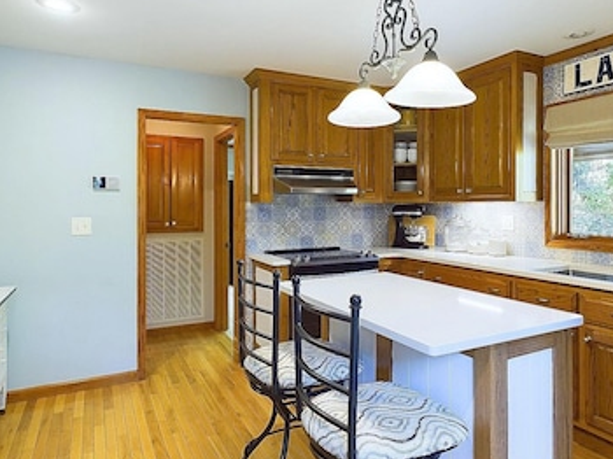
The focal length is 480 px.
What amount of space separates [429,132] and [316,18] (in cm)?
181

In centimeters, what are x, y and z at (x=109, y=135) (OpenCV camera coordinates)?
(-142, -70, 360)

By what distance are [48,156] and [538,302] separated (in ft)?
11.0

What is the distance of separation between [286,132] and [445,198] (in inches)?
56.5

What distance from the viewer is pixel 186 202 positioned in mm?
5149

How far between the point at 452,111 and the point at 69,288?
3193 millimetres

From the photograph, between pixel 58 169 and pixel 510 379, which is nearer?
pixel 510 379

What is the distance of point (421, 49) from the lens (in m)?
3.13

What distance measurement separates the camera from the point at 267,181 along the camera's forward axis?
3757 millimetres

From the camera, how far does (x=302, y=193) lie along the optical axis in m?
4.09

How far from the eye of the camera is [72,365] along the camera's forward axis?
3581 mm

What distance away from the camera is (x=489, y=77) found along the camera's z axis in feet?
11.2

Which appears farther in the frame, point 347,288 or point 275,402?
point 347,288

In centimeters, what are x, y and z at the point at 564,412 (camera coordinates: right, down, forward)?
(90, 63, 162)

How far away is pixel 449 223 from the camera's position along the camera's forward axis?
432cm

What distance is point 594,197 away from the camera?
3.06 metres

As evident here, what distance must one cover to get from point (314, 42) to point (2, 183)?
7.46 ft

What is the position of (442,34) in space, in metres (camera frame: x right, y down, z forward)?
(0.86, -1.23, 2.86)

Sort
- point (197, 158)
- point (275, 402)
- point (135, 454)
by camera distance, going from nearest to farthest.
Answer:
point (275, 402)
point (135, 454)
point (197, 158)

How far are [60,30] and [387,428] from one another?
2928 mm

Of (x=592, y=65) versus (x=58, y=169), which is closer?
(x=592, y=65)

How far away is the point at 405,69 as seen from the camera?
372 cm

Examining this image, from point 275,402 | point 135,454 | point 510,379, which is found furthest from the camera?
point 135,454
